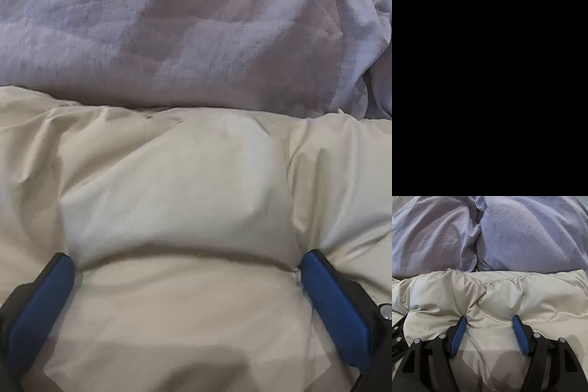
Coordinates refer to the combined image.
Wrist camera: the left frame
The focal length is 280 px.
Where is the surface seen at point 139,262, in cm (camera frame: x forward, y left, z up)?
(10.8, 2.3, -2.7)

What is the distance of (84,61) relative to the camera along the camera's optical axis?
14.3 cm

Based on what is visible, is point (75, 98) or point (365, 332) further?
point (75, 98)

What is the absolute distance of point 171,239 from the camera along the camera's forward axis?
4.00 inches

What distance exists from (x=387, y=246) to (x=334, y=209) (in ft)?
0.107

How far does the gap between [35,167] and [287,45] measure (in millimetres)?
168

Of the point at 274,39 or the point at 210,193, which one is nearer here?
the point at 210,193

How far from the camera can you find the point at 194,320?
3.62 inches

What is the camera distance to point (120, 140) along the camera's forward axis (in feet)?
0.385

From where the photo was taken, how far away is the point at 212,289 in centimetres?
10.1

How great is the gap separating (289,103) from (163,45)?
102mm

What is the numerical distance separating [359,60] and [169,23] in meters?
0.149

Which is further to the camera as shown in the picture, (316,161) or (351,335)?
(316,161)

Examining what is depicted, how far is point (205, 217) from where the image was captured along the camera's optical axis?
0.100 meters

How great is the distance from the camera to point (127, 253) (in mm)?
107

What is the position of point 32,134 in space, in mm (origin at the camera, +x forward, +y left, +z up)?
(116, 80, 29)

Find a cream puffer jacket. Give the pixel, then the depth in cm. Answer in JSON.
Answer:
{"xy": [170, 201], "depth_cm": 10.1}

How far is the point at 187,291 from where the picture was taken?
99 millimetres
